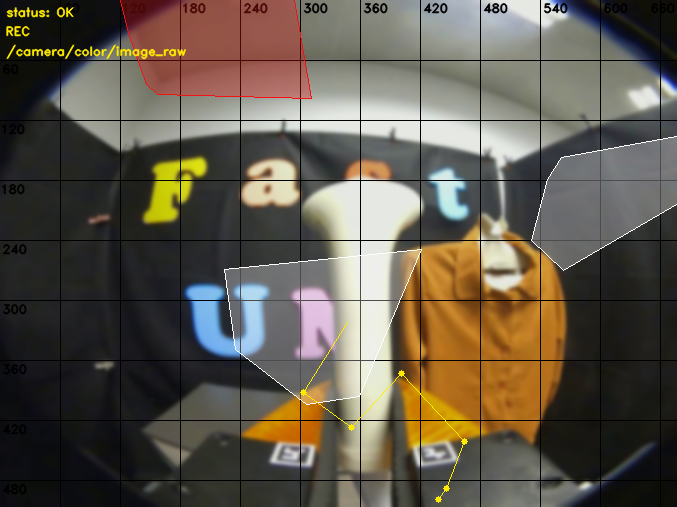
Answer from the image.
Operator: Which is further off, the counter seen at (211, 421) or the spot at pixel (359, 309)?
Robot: the counter seen at (211, 421)
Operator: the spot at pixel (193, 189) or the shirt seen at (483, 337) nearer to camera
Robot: the shirt seen at (483, 337)
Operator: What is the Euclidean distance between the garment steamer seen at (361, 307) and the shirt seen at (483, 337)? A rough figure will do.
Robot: 44 cm
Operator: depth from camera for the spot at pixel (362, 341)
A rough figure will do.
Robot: 12 cm
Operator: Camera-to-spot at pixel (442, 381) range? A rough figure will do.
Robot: 40 cm
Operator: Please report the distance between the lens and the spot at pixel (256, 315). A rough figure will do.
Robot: 89 cm
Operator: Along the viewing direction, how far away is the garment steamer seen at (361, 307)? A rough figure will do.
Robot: 13 cm
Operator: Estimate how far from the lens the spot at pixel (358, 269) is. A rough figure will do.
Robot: 14 cm
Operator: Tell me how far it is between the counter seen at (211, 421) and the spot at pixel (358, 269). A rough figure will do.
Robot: 53 cm
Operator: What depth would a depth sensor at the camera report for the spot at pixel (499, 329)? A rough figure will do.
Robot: 43 cm
